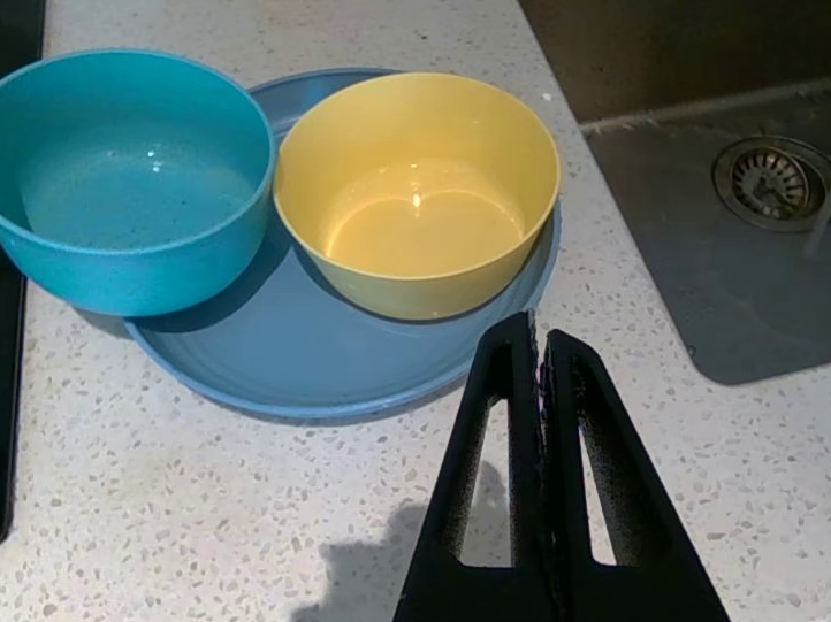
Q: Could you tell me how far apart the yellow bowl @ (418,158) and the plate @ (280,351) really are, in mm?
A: 117 millimeters
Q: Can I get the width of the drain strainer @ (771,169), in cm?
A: 9.6 centimeters
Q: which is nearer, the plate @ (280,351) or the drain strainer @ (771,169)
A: The plate
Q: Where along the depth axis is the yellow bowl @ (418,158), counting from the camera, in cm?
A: 36.2 centimeters
